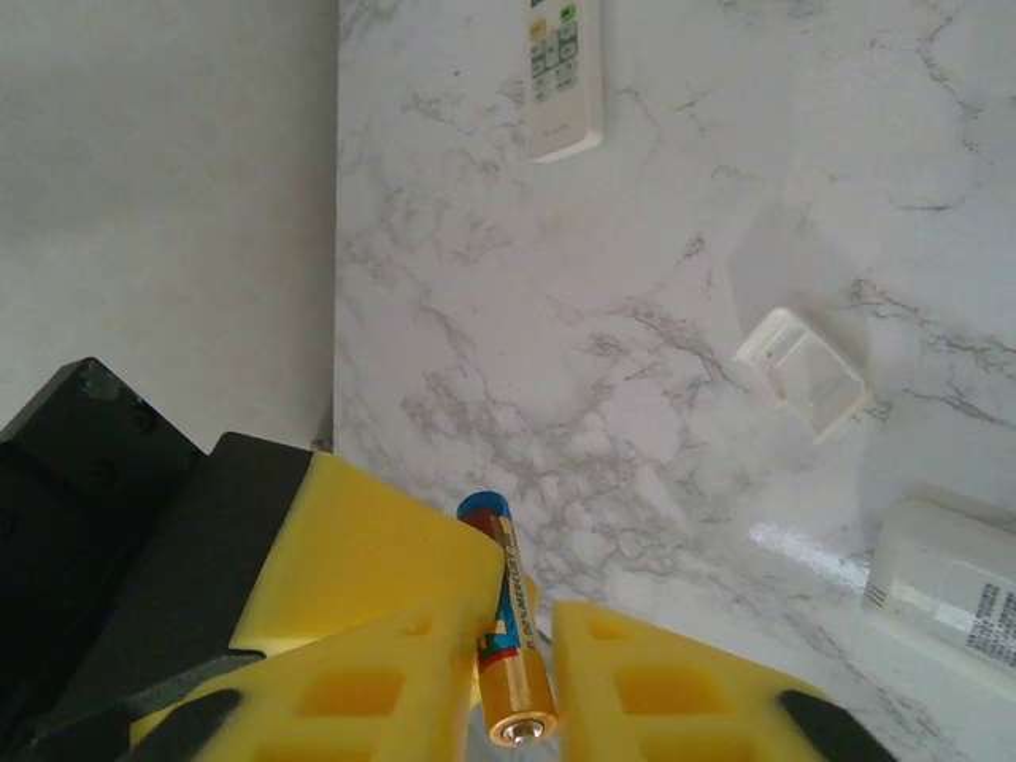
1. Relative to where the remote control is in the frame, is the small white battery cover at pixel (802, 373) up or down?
down
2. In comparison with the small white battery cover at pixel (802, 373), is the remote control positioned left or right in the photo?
left
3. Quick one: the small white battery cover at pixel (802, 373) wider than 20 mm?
yes
